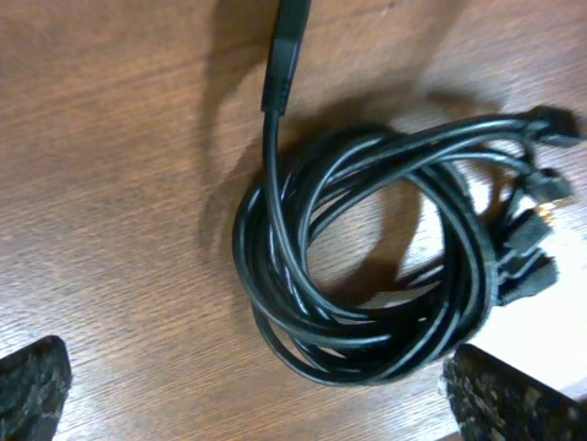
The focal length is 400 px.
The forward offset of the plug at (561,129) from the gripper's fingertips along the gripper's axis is 90 millimeters.
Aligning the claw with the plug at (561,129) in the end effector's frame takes 121 millimeters right and 35 millimeters up.
